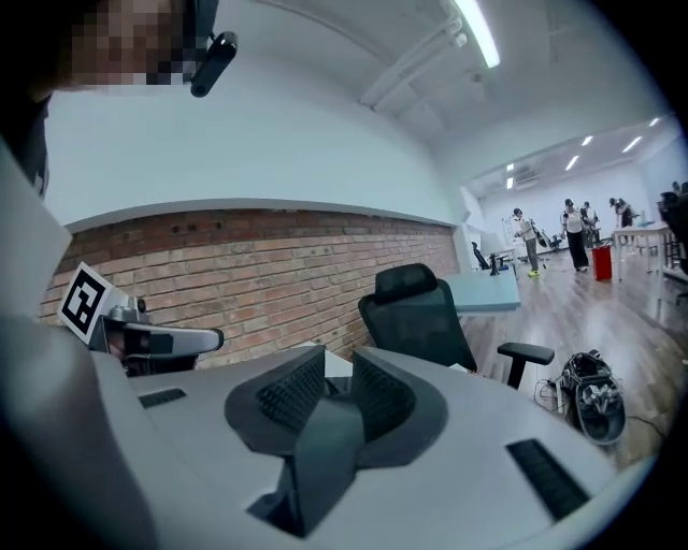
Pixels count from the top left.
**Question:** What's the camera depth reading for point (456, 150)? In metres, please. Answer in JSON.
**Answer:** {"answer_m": 1.93}

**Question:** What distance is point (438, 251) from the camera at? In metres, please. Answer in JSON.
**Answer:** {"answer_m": 1.81}

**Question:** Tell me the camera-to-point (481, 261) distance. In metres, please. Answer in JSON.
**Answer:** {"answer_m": 2.42}

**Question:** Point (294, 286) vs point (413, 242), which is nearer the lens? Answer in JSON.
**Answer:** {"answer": "point (294, 286)"}

